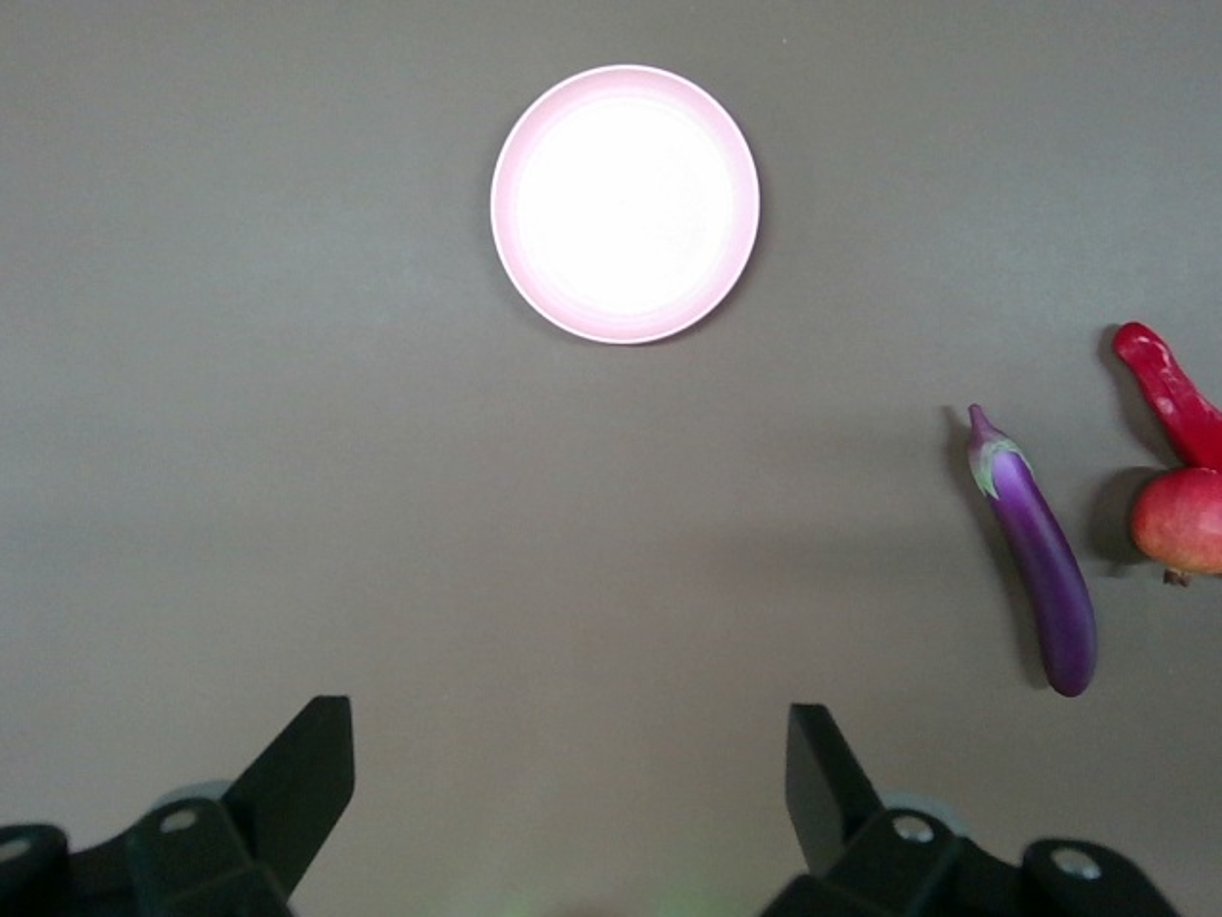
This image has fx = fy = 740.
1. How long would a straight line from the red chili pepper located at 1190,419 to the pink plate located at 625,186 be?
Around 45.5 centimetres.
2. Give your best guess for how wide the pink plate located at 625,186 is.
Around 19.7 centimetres.
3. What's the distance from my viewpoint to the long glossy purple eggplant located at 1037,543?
Around 55.6 centimetres.
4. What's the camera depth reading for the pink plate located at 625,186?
Around 55.6 centimetres.
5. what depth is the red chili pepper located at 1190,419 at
Around 54.4 centimetres.
